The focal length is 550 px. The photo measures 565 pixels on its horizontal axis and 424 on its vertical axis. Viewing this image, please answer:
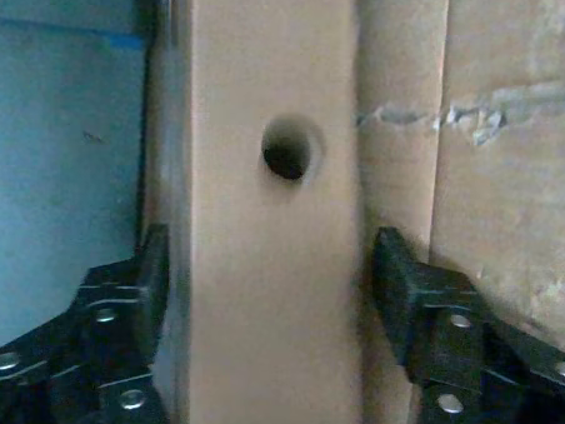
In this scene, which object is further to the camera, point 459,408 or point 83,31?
point 83,31

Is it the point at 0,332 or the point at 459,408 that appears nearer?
the point at 459,408

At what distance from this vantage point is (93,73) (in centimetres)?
22.4

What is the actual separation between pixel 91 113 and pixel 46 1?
46mm

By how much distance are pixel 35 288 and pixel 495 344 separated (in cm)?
19.1

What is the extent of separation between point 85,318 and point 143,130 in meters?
0.14

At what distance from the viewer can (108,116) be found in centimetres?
23.0

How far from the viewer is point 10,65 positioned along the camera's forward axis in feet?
0.70

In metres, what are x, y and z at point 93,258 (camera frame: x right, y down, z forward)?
(-0.085, 0.021, 0.237)

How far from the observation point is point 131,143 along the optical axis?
235 millimetres

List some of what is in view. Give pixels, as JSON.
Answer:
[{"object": "box", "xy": [266, 238]}]

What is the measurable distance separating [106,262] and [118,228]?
0.053 ft

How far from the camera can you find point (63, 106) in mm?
222

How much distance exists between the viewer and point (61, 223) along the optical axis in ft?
0.75

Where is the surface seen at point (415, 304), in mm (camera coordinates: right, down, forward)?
(29, 21, 123)

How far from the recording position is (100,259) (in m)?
0.24

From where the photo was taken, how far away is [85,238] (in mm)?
235
